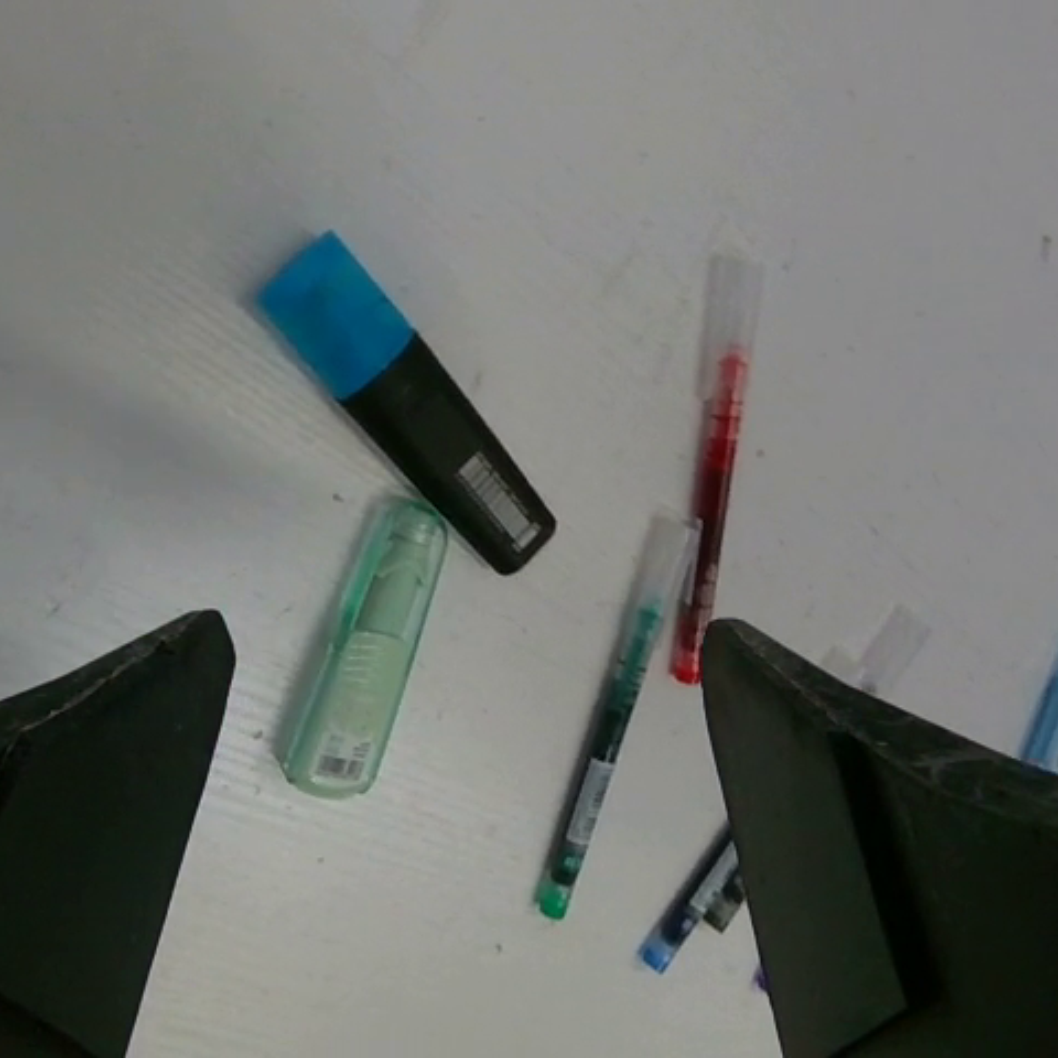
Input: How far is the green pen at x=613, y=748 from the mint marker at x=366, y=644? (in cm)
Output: 10.1 cm
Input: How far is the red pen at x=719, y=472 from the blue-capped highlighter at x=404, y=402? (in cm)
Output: 11.7 cm
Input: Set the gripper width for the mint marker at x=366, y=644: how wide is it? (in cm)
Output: 2.4 cm
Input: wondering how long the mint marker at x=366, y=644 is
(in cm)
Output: 8.5 cm
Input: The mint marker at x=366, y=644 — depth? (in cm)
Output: 23.5 cm
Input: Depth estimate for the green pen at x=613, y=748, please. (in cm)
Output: 28.9 cm
